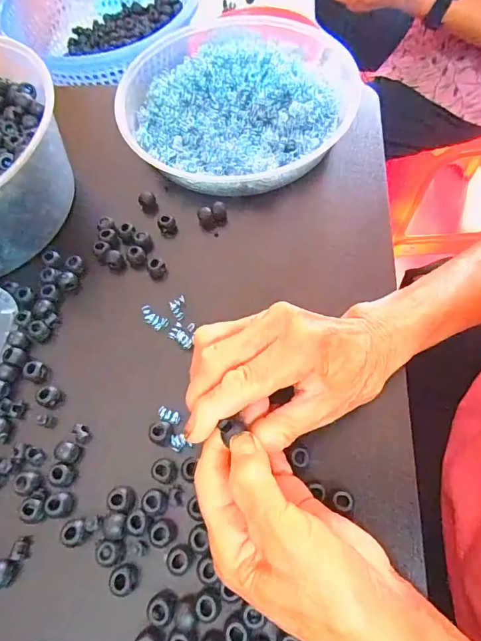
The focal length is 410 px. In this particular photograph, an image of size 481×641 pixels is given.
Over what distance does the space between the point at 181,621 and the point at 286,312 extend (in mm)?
182

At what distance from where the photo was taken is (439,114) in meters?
0.68

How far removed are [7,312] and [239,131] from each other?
0.875 ft

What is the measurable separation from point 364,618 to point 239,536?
6.3 cm

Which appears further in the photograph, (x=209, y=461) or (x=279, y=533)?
(x=209, y=461)

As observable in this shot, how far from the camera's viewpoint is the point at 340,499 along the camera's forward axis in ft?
0.85

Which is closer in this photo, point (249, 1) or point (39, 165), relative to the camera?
point (39, 165)

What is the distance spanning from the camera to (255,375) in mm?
222

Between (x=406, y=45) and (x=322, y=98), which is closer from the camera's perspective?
(x=322, y=98)

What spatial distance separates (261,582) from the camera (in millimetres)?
199

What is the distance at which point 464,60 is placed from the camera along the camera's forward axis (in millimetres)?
641

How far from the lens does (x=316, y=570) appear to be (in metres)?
0.19

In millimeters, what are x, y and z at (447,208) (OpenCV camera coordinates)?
(712, -389, 1404)

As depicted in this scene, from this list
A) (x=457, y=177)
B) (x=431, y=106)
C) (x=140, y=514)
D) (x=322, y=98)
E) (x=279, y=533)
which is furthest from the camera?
(x=457, y=177)

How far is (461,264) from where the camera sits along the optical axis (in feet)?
1.01

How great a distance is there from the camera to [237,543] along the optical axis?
0.21 m

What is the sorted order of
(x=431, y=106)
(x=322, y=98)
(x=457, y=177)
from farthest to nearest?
(x=457, y=177)
(x=431, y=106)
(x=322, y=98)

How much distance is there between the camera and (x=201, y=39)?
41.9cm

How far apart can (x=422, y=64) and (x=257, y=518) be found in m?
0.79

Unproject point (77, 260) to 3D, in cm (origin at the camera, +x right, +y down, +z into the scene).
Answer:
(-13.9, -5.2, 34.5)

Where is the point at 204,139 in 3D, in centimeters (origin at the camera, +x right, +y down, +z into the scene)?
(-3.5, -17.5, 38.5)

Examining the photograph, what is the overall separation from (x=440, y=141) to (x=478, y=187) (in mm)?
739

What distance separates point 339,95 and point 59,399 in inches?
14.37
